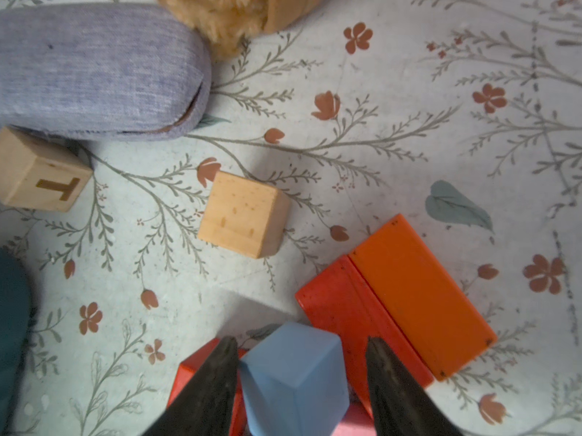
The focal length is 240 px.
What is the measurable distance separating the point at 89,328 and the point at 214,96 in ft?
0.48

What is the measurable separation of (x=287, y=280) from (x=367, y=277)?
0.04m

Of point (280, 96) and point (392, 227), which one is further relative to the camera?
point (280, 96)

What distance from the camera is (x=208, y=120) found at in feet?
0.48

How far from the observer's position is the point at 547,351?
0.10 meters

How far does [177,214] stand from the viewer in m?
0.14

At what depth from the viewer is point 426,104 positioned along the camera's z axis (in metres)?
0.12

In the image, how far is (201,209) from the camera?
141mm

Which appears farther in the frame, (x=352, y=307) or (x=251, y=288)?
(x=251, y=288)

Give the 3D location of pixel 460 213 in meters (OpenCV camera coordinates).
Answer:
(0.082, -0.002, 0.114)

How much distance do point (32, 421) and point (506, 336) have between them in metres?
0.26

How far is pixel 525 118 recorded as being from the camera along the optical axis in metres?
0.11

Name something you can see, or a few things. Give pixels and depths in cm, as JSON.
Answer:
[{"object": "grey case", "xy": [76, 68], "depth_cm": 11.8}, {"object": "tan cube", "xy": [35, 170], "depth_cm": 13.2}]

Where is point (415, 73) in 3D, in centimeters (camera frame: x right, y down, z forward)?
(6.6, -7.1, 12.4)

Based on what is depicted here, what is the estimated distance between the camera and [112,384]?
0.465 ft

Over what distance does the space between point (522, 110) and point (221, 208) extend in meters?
0.15

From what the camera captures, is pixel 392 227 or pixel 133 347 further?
pixel 133 347

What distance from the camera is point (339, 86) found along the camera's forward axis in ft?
0.43
